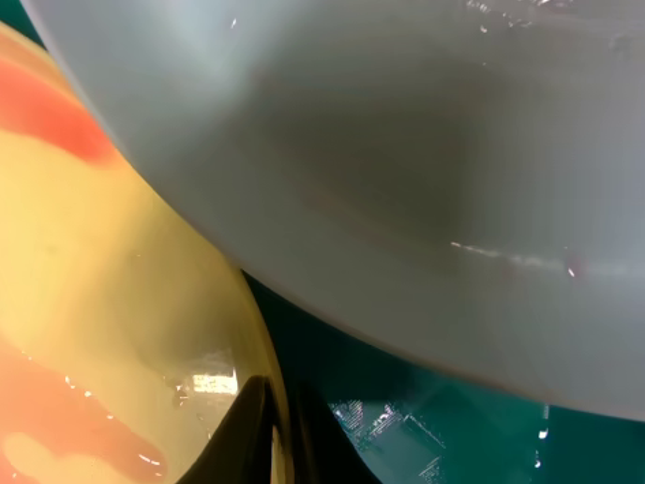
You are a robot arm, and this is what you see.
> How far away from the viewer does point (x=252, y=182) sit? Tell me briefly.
0.092 m, roughly.
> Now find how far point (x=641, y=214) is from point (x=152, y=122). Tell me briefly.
About 0.097 m, straight-line.
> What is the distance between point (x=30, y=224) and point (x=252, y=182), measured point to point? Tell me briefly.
Somewhere around 0.060 m.
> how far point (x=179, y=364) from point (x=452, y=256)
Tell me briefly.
About 0.067 m apart.
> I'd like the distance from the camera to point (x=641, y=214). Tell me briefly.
Maybe 0.087 m.
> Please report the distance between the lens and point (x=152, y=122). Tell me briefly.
Estimated at 0.091 m.
